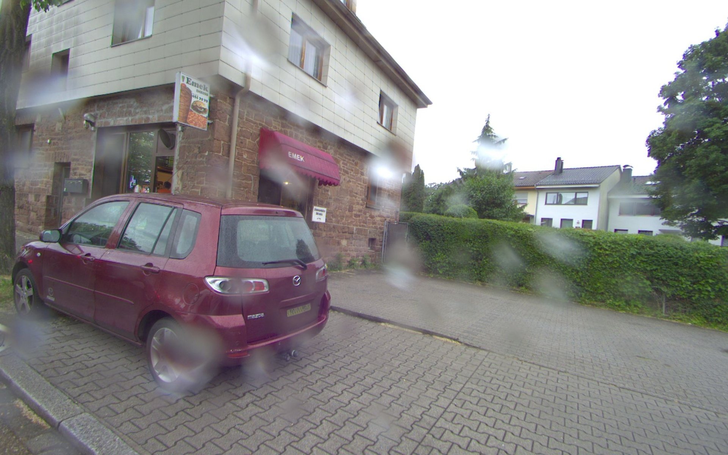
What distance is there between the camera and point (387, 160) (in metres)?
13.6

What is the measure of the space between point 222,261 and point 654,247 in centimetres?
1173

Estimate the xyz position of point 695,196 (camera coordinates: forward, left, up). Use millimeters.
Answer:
(21354, -18822, 2243)

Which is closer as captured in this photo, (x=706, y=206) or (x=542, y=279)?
(x=542, y=279)

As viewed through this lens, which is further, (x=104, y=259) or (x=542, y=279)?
(x=542, y=279)

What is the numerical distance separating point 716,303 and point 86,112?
16.9 meters

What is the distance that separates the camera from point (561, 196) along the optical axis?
128ft

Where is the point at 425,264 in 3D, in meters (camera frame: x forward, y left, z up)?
(13.11, -2.10, -0.92)

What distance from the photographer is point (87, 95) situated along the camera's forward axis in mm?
9375

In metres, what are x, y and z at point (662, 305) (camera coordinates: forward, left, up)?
(10.09, -8.01, -1.77)

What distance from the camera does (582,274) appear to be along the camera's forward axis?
10.9 metres

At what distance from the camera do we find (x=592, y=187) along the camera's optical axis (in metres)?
36.8

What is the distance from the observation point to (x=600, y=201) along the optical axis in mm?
36432

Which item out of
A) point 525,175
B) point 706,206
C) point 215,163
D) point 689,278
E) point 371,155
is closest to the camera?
point 215,163

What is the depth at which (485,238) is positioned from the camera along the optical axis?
12.3m

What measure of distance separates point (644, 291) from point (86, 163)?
15.3m

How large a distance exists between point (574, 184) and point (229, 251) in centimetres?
4092

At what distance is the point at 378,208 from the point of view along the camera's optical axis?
13762 millimetres

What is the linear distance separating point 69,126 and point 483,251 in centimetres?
1261

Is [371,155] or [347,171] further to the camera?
[371,155]

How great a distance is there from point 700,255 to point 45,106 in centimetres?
1826

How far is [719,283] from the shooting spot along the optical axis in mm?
9457

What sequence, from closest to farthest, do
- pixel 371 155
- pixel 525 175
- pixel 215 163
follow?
pixel 215 163 < pixel 371 155 < pixel 525 175
